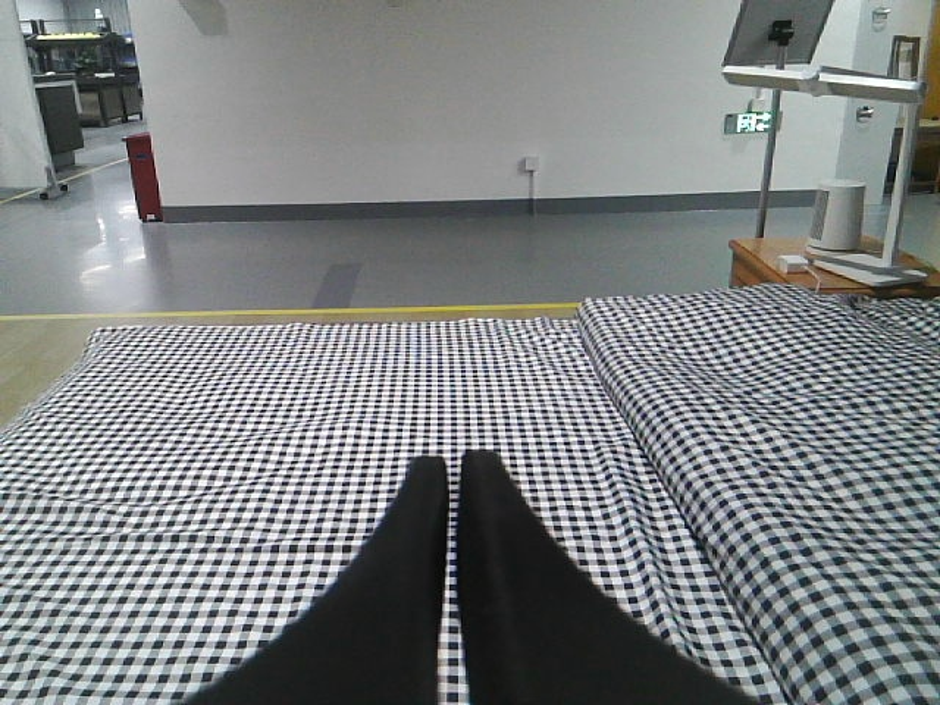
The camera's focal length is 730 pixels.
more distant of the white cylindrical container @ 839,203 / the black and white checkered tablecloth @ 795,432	the white cylindrical container
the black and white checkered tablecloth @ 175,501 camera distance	0.938 metres
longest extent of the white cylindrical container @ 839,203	0.181 metres
